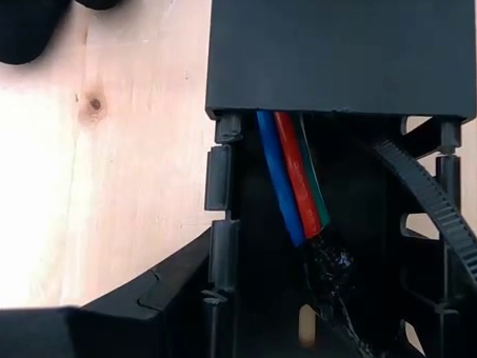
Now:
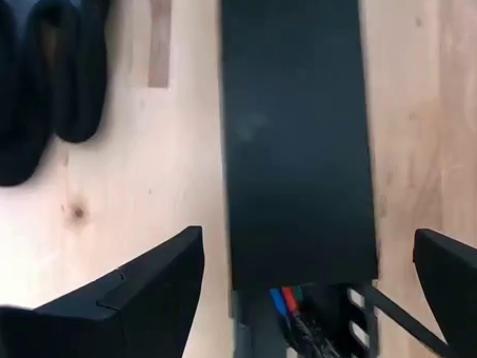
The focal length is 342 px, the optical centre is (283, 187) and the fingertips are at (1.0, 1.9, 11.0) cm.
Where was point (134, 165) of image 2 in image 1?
[170, 43]
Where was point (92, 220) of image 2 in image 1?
[110, 114]
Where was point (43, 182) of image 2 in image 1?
[57, 63]
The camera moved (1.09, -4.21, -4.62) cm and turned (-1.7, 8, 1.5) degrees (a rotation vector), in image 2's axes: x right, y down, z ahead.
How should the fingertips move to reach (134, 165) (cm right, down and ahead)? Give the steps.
Same point in image 1: (170, 43)
Lens distortion: small
Corrected for the turn = (170, 43) rotated by (1.7, -8, -1.5) degrees = (108, 26)
Parallax in y = 26 - 165 = -139 px
Pixels from centre = 26 - 187 = -161 px
Depth = (focal length * move down - pixels from centre * move ahead) / parallax = (342 * (-4.21) - (-161) * (-4.62)) / (-139) = (-1439.82 - 743.82) / (-139) = -2183.64 / (-139) = 15.7 cm
Right of the camera = (x - centre x) * depth / focal length = (134 - 283) * 15.7 / 342 = -6.8 cm
Down from the camera = (y - centre y) * depth / focal length = (165 - 187) * 15.7 / 342 = -1.0 cm
From the fingertips = (right, down, depth) - fingertips = (-6.8, -1.0, 15.7) - (1.0, 1.9, 11.0) = (-7.8, -2.9, 4.7) cm
Between the fingers? no
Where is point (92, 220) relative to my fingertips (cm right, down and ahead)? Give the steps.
Same point in image 1: (110, 114)
Lens distortion: small
Corrected for the turn = (110, 114) rotated by (1.7, -8, -1.5) degrees = (41, 102)
Parallax in y = 102 - 220 = -118 px
Pixels from centre = 102 - 187 = -85 px
Depth = (focal length * move down - pixels from centre * move ahead) / parallax = (342 * (-4.21) - (-85) * (-4.62)) / (-118) = (-1439.82 - 392.7) / (-118) = -1832.52 / (-118) = 15.5 cm
Right of the camera = (x - centre x) * depth / focal length = (92 - 283) * 15.5 / 342 = -8.7 cm
Down from the camera = (y - centre y) * depth / focal length = (220 - 187) * 15.5 / 342 = 1.5 cm
From the fingertips = (right, down, depth) - fingertips = (-8.7, 1.5, 15.5) - (1.0, 1.9, 11.0) = (-9.7, -0.4, 4.5) cm
Between the fingers? no
